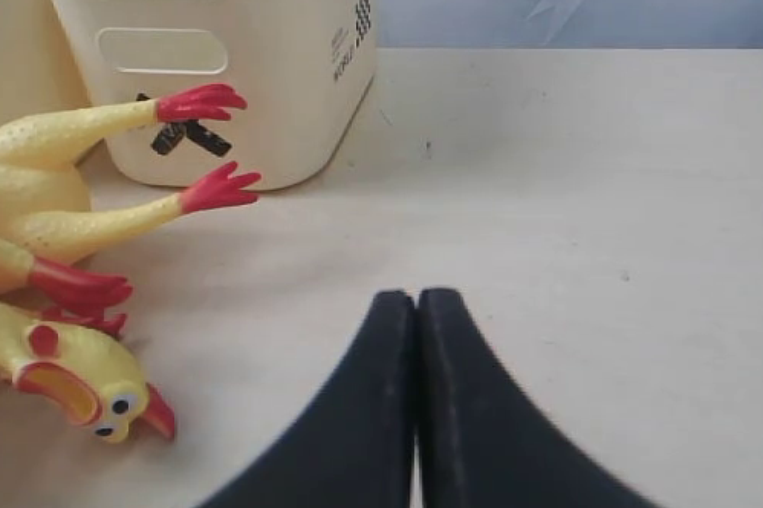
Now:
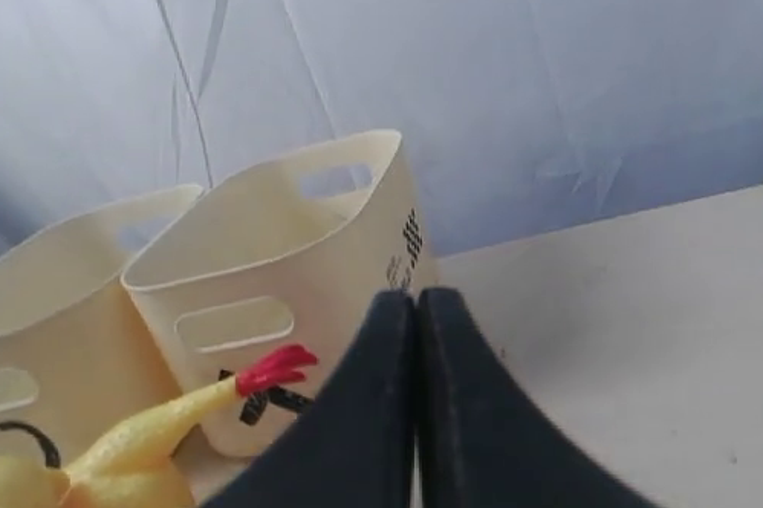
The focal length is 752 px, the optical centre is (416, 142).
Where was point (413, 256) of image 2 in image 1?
[360, 34]
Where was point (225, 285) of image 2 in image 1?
[159, 4]
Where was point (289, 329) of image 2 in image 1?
[221, 69]
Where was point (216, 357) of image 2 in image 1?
[136, 78]
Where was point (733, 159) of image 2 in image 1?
[692, 21]
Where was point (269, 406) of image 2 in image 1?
[185, 140]
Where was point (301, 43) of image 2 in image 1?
out of view
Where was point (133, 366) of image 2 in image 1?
[43, 71]
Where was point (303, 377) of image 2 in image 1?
[228, 117]
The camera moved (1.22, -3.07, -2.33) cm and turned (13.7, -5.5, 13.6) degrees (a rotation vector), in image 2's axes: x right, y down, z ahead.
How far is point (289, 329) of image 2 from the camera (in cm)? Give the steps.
In image 1: (221, 69)
Lens distortion: small
Without the rotation = (221, 69) rotated by (-13.7, 5.5, -13.6) degrees = (304, 287)
Disparity in y = 287 - 329 = -42 px
Pixels from centre = 287 - 142 = 145 px
Depth = (focal length × move down - pixels from centre × move ahead) / disparity = (752 × (-3.07) - 145 × (-2.33)) / (-42) = (-2308.64 - (-337.85)) / (-42) = -1970.79 / (-42) = 46.9 cm
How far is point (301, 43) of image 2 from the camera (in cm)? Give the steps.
In image 1: out of view, so can't triangulate
Estimated depth ≈ 80.8 cm
